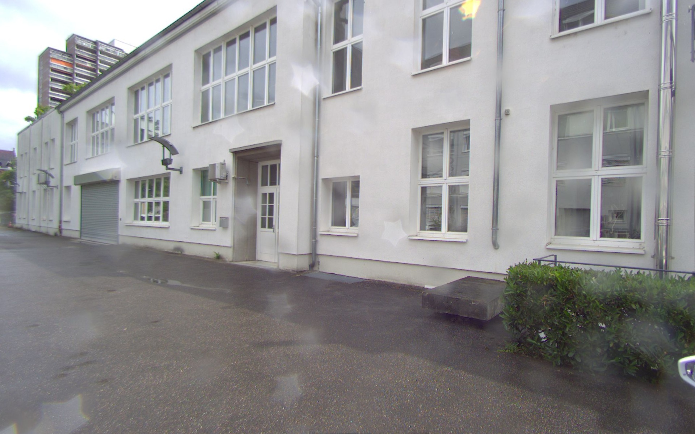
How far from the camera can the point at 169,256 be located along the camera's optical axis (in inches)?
472

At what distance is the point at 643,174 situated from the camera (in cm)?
556

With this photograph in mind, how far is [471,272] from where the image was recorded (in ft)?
23.7

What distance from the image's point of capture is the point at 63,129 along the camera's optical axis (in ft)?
80.4

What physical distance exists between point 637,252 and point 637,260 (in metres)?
0.12

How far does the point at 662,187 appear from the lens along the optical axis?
5.23m

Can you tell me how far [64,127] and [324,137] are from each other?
24357 millimetres

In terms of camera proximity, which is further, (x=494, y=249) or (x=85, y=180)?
(x=85, y=180)

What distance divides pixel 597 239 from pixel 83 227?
25.5 m

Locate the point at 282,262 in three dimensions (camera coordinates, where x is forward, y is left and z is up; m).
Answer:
(9.96, 1.90, -1.14)

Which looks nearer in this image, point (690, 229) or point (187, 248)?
point (690, 229)

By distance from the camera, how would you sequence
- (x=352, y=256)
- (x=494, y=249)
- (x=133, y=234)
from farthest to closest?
(x=133, y=234), (x=352, y=256), (x=494, y=249)

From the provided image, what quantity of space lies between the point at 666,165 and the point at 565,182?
3.85m

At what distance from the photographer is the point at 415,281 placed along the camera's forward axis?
8.01 metres

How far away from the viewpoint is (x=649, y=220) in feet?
17.9

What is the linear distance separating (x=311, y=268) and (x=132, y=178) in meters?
12.9

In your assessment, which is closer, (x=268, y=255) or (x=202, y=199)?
(x=268, y=255)

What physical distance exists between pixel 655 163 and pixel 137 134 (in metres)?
19.1

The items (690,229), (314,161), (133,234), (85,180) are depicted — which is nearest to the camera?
(690,229)

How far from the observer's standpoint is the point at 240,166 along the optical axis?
11685mm

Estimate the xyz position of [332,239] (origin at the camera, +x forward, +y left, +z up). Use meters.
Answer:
(9.57, 0.47, -0.52)

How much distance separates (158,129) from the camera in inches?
611

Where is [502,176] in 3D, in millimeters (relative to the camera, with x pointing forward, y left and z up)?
(6819, -2919, 788)
